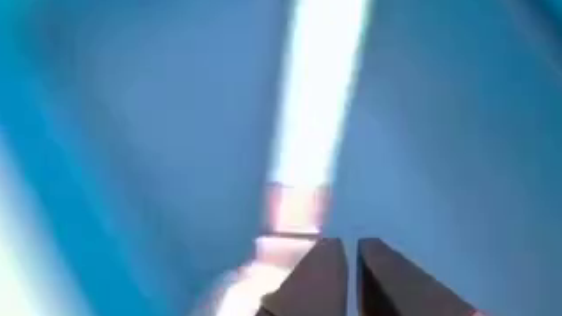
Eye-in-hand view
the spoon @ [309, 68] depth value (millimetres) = 217
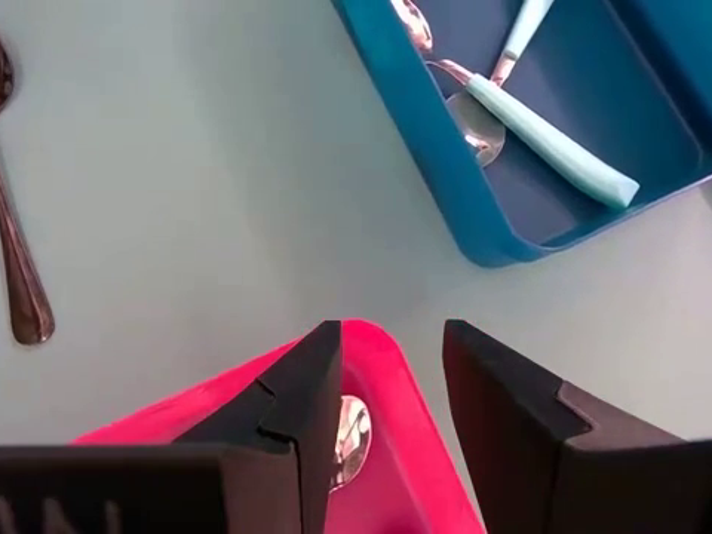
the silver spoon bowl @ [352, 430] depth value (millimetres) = 216
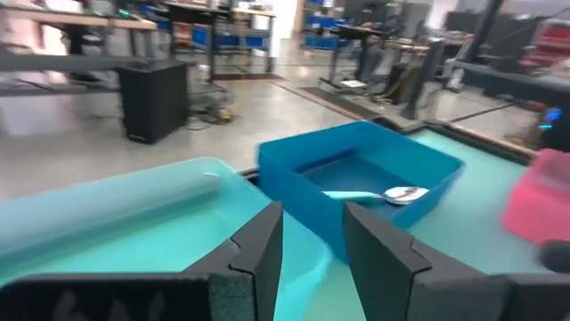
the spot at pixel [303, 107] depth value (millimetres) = 3651
